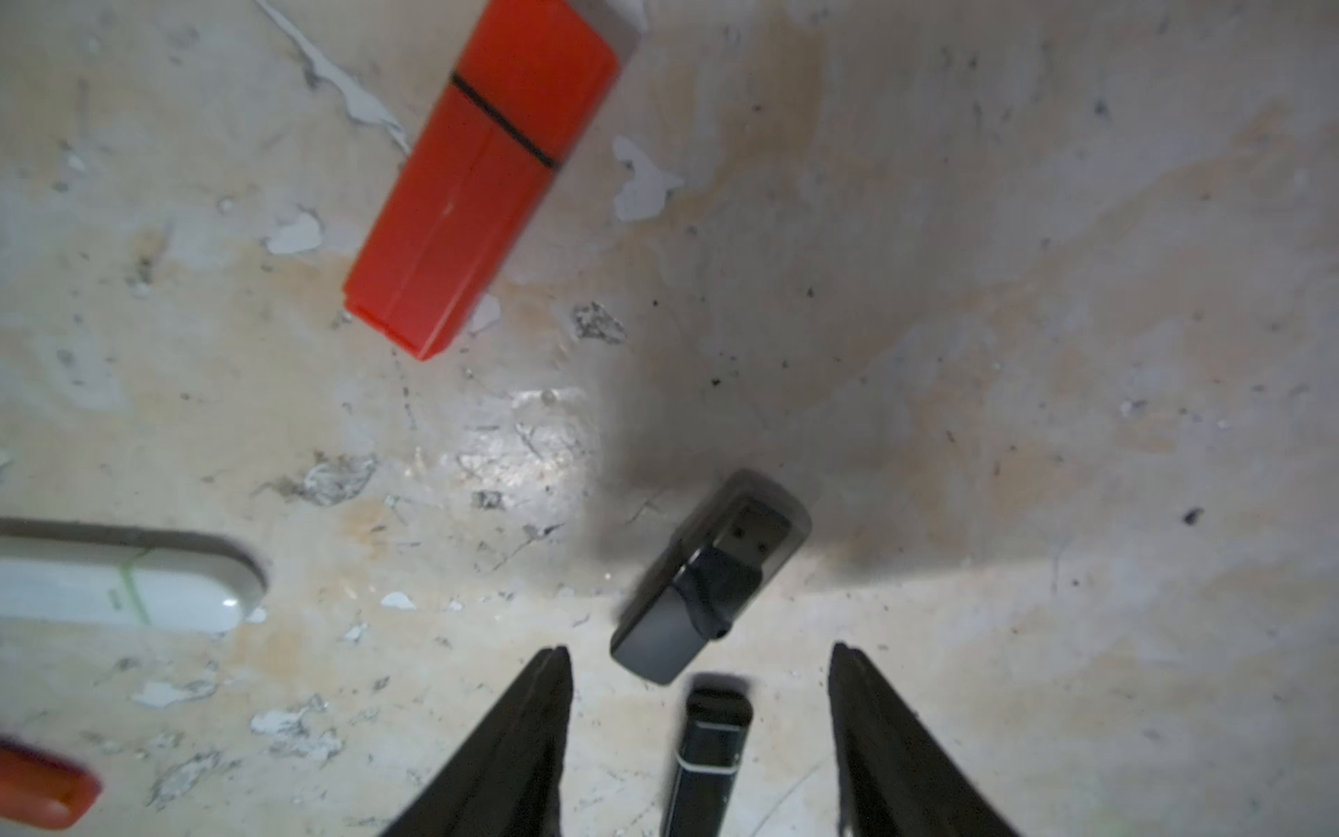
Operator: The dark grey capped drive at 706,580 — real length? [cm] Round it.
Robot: 5 centimetres
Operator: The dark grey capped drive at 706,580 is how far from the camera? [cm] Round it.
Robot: 10 centimetres
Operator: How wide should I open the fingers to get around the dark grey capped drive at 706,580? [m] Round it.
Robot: 0.02 metres
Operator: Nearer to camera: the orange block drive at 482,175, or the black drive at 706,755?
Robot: the orange block drive
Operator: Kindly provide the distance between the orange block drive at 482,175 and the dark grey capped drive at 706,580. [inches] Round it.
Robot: 3 inches
